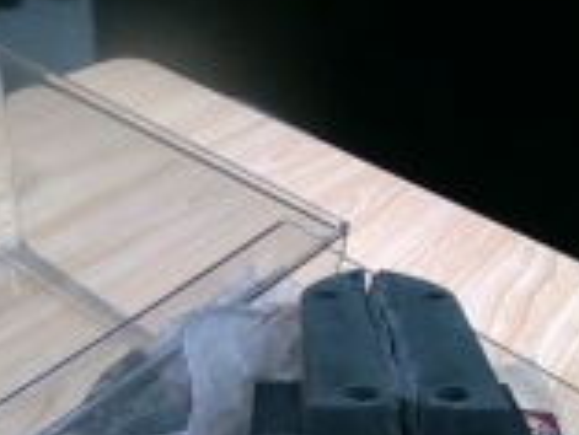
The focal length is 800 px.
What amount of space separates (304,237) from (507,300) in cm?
20.2

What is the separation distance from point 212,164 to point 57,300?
0.134m

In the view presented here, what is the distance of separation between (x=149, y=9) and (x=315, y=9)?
0.427 m

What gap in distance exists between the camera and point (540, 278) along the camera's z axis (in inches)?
17.75

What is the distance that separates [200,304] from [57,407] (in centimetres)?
5.6

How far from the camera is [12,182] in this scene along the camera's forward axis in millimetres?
387

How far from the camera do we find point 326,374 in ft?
0.285

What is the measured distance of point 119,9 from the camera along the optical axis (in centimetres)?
136.1

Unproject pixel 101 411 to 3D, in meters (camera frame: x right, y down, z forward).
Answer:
(-0.046, 0.048, 0.193)

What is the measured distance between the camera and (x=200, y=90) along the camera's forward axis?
1.939ft

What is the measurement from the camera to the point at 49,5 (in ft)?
7.658

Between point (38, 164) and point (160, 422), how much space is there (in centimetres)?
20.6

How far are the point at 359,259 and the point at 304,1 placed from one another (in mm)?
602

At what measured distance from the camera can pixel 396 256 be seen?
454mm

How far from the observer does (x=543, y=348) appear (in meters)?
0.401

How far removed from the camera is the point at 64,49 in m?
2.117

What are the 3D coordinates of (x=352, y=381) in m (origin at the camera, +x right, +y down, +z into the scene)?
(0.007, 0.018, 0.085)

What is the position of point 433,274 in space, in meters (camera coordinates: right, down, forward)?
(0.080, 0.032, 0.442)
